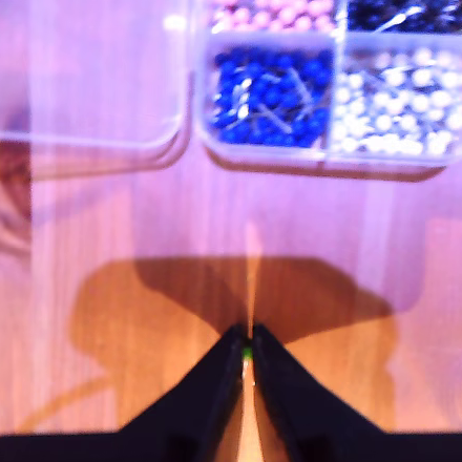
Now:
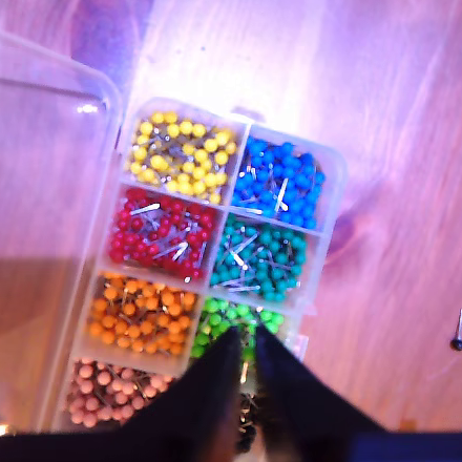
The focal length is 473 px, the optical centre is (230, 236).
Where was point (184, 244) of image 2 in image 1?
out of view
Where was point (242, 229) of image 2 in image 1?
out of view
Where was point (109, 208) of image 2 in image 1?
out of view
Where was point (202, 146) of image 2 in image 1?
out of view
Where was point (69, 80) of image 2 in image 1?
out of view
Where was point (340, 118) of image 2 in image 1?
out of view
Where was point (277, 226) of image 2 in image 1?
out of view
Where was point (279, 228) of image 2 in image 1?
out of view
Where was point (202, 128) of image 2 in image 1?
out of view
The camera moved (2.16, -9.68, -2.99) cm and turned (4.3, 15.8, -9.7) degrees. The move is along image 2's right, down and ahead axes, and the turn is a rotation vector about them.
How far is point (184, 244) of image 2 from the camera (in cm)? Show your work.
Same point in image 1: out of view, so can't triangulate
Depth by eye ≈ 14.5 cm
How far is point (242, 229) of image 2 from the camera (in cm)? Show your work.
Same point in image 1: out of view, so can't triangulate
Depth by eye ≈ 14.8 cm
